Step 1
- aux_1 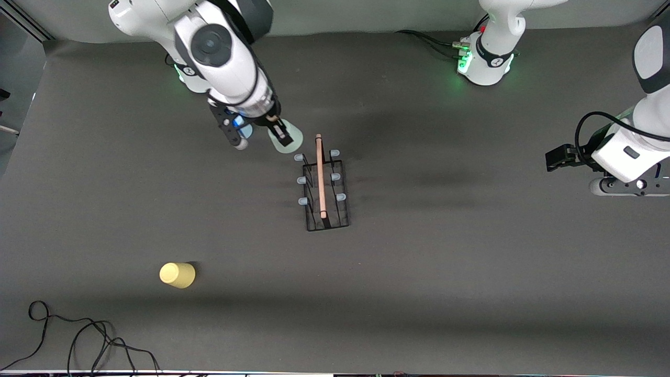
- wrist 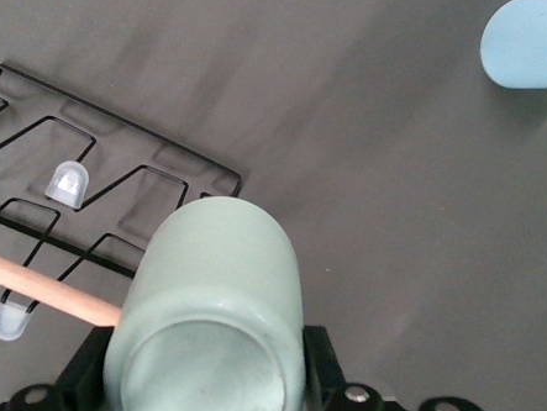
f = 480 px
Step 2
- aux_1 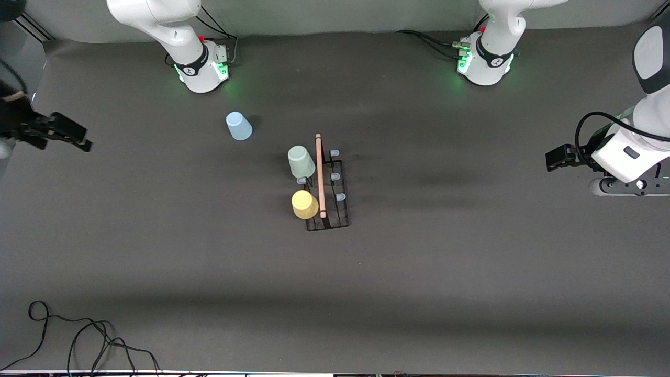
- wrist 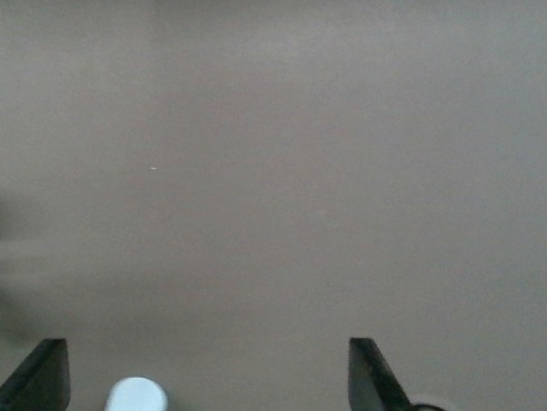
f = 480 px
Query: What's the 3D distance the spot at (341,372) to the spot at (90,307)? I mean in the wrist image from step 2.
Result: 0.357 metres
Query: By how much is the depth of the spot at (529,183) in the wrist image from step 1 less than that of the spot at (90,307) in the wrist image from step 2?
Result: 0.165 metres
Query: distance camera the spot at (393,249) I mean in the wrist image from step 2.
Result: 0.654 metres
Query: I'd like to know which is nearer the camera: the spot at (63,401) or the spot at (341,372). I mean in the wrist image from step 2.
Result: the spot at (63,401)
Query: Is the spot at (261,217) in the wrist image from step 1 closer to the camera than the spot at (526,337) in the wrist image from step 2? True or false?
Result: true
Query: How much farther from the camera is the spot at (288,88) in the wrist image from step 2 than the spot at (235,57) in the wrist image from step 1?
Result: 0.209 metres
